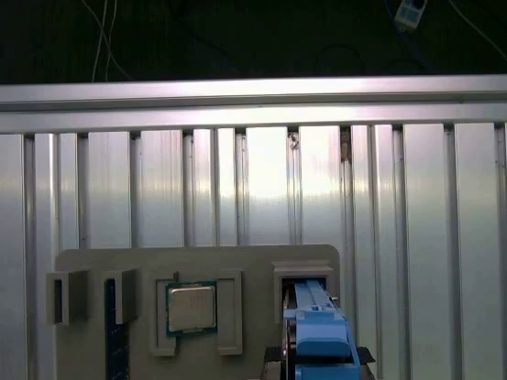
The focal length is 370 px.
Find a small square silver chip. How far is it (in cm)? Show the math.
Pixel: (192, 304)
Edge pixels: (168, 309), (215, 307)
Span in the image = √((215 − 168)² + (309 − 307)²) = 47 px
True span ≈ 3.2 cm
Distance = focal length × true span / span in the image = 370 × 3.2 / 47 = 25.2 cm
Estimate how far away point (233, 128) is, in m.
0.277
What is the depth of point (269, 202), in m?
0.276
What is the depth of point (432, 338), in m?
0.277
